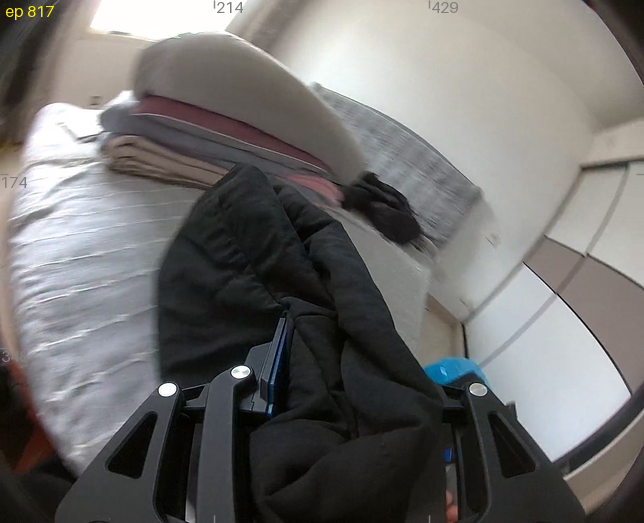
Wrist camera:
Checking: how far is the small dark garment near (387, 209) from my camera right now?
Around 1.25 metres
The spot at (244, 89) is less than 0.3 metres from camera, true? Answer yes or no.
No
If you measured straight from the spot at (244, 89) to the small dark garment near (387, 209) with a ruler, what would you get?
Around 0.93 metres
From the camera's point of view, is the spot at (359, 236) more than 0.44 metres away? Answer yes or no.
Yes
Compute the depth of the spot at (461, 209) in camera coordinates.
Around 1.56 metres
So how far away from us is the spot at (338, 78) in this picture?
Around 1.82 metres
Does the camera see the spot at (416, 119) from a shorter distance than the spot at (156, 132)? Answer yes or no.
No
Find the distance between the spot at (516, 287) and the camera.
Around 1.44 metres
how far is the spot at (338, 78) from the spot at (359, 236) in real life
Around 1.78 metres
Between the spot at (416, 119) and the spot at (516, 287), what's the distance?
Around 1.50 metres
